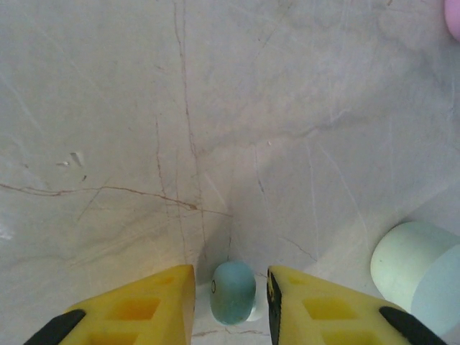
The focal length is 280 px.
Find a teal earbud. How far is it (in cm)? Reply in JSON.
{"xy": [233, 292], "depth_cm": 8.9}
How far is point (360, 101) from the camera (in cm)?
9.8
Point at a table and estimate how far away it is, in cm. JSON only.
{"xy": [215, 108], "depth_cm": 7.9}
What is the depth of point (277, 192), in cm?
9.7
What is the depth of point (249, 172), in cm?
9.0
